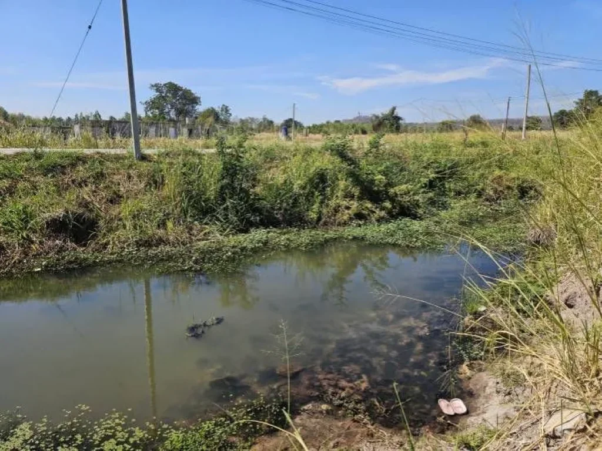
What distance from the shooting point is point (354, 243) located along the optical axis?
820 centimetres

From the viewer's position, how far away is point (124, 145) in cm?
1166

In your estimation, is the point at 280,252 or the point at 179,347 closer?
the point at 179,347

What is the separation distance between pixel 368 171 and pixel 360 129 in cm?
1448

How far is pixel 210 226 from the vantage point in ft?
27.2

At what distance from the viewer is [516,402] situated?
9.78ft

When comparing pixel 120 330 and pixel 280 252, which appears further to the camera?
pixel 280 252

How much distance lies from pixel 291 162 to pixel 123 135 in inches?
237

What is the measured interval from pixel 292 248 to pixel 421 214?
11.8 ft

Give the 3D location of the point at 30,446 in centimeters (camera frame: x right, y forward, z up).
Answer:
(-179, 310, -146)

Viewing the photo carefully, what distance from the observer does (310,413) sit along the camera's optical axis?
132 inches

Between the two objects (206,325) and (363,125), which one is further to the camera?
(363,125)

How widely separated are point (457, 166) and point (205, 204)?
6.53 meters

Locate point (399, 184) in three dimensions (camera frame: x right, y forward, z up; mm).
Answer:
(2336, 11109, 983)

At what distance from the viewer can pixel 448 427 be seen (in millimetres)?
3158

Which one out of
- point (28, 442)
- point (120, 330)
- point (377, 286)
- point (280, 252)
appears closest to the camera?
point (28, 442)

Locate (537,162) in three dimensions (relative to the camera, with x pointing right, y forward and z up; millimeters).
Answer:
(1265, 2504, 338)

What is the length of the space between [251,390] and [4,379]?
208 cm

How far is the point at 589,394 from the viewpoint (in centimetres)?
196

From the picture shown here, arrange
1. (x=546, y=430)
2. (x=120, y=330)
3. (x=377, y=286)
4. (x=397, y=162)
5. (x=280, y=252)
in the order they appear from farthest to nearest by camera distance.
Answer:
(x=397, y=162), (x=280, y=252), (x=377, y=286), (x=120, y=330), (x=546, y=430)

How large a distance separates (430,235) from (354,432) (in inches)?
222

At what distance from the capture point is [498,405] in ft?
10.4

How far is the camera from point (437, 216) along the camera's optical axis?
387 inches
